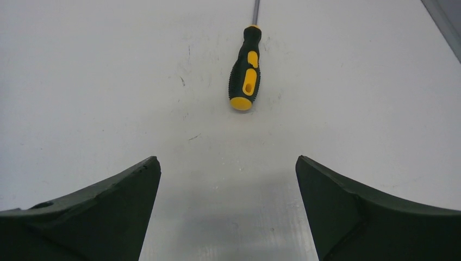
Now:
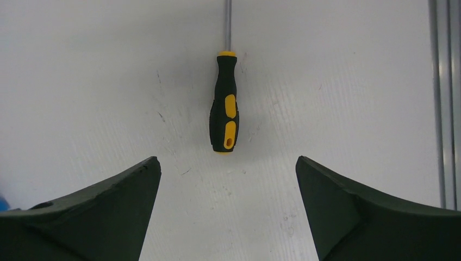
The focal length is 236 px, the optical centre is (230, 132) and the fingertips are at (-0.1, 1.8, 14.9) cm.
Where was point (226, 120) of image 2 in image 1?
[247, 67]
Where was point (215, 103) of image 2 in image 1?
[238, 60]
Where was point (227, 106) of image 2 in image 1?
[249, 57]
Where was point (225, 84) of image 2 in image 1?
[249, 45]
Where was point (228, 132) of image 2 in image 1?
[248, 77]
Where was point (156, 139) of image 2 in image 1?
[172, 101]
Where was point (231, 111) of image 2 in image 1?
[253, 62]
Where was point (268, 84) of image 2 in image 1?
[289, 60]
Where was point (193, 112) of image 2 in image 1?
[215, 79]
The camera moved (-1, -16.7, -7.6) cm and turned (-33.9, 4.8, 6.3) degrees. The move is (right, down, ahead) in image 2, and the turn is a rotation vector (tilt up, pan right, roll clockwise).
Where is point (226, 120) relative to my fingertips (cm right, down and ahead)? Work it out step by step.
In image 1: (247, 67)
Lens distortion: small
With the camera's turn undone = (247, 67) rotated by (33.9, -4.8, -6.3) degrees = (209, -143)
Shift in y = -143 - 120 = -263 px
Pixels from centre = -143 - 132 = -275 px
Depth = (focal length * move down - pixels from centre * move ahead) / shift = (236 * (-16.7) - (-275) * (-7.6)) / (-263) = (-3941.2 - 2090) / (-263) = -6031.2 / (-263) = 22.9 cm
Right of the camera = (x - centre x) * depth / focal length = (226 - 230) * 22.9 / 236 = -0.4 cm
Down from the camera = (y - centre y) * depth / focal length = (120 - 132) * 22.9 / 236 = -1.2 cm
Offset = (right, down, depth) - fingertips = (-0.4, -1.2, 22.9) - (-0.1, 1.8, 14.9) = (-0.3, -3.0, 8.0) cm
Between the fingers? no
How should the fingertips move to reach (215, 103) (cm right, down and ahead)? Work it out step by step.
In image 1: (238, 60)
Lens distortion: small
With the camera's turn undone = (238, 60) rotated by (33.9, -4.8, -6.3) degrees = (194, -158)
Shift in y = -158 - 103 = -261 px
Pixels from centre = -158 - 132 = -290 px
Depth = (focal length * move down - pixels from centre * move ahead) / shift = (236 * (-16.7) - (-290) * (-7.6)) / (-261) = (-3941.2 - 2204) / (-261) = -6145.2 / (-261) = 23.5 cm
Right of the camera = (x - centre x) * depth / focal length = (215 - 230) * 23.5 / 236 = -1.5 cm
Down from the camera = (y - centre y) * depth / focal length = (103 - 132) * 23.5 / 236 = -2.9 cm
Offset = (right, down, depth) - fingertips = (-1.5, -2.9, 23.5) - (-0.1, 1.8, 14.9) = (-1.4, -4.7, 8.6) cm
Between the fingers? no
